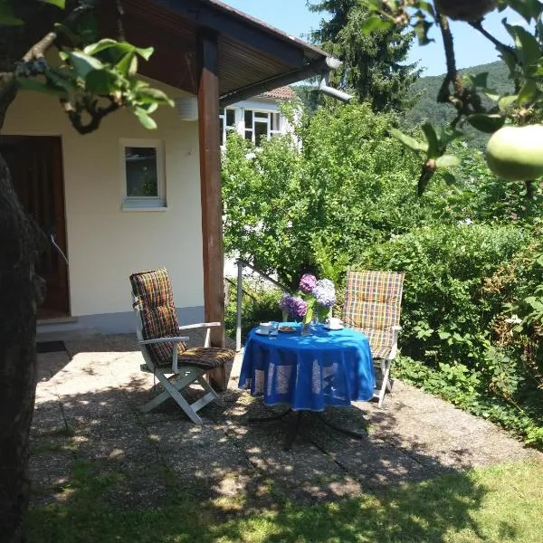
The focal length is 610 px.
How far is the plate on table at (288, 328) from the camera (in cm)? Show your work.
Edge pixels: (278, 329), (296, 329)
Physical size ≈ 17.2 cm
Apparent size = 296 − 278 = 18 px
Depth = focal length × physical size / apparent size = 610 × 17.2 / 18 = 582.9 cm
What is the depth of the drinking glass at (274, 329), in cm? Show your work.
Edge pixels: (274, 321), (273, 338)
Physical size ≈ 16.0 cm
Apparent size = √((274 − 273)² + (338 − 321)²) = 17 px
Depth = focal length × physical size / apparent size = 610 × 16.0 / 17 = 574.1 cm
